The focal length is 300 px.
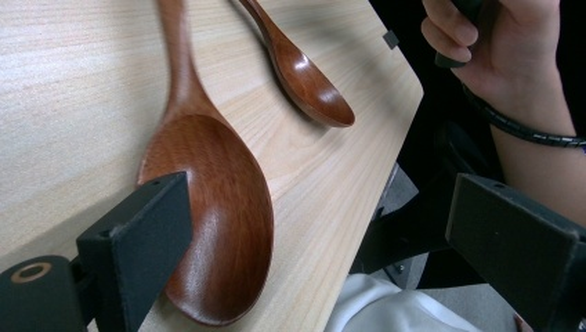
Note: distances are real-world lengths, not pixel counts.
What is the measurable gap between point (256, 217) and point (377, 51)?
0.298 m

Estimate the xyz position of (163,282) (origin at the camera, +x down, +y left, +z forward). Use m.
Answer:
(0.027, 0.030, 0.070)

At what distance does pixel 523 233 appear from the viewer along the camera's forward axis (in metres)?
0.070

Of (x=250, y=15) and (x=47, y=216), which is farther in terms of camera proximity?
(x=250, y=15)

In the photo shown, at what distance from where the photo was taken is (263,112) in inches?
6.23

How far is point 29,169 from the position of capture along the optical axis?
0.082m

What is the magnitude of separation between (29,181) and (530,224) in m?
0.127

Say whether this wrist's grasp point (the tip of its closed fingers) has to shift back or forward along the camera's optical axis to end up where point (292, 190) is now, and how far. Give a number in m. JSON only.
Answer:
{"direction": "forward", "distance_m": 0.037}

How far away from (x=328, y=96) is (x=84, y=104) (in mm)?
125

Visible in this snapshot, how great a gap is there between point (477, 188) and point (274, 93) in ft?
0.390

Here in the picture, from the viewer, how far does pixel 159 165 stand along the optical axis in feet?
0.303

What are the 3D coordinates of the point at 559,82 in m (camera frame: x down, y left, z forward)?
(-0.067, -0.211, 0.237)

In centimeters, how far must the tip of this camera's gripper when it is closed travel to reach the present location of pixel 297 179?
4.4

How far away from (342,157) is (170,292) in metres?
0.139

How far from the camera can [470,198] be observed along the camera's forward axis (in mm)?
86

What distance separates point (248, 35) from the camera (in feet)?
0.577

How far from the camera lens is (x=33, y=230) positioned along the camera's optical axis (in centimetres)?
7.7

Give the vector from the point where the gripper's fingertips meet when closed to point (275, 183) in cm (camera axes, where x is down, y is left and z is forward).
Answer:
(0.1, 1.8, 3.1)

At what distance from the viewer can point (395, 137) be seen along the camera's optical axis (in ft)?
0.895

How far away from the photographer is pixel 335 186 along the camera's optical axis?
17.7 centimetres

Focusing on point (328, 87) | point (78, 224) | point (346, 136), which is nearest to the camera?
point (78, 224)

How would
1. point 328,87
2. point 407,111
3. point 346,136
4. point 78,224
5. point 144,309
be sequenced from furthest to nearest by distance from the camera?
point 407,111
point 346,136
point 328,87
point 78,224
point 144,309

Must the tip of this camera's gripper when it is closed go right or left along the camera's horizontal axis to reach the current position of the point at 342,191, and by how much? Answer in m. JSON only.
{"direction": "right", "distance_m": 0.020}

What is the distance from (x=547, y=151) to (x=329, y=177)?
8.86 inches

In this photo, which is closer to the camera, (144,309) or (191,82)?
(144,309)

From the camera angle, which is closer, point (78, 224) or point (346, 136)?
point (78, 224)

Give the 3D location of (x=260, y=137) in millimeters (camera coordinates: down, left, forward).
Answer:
(-14, 16, 149)
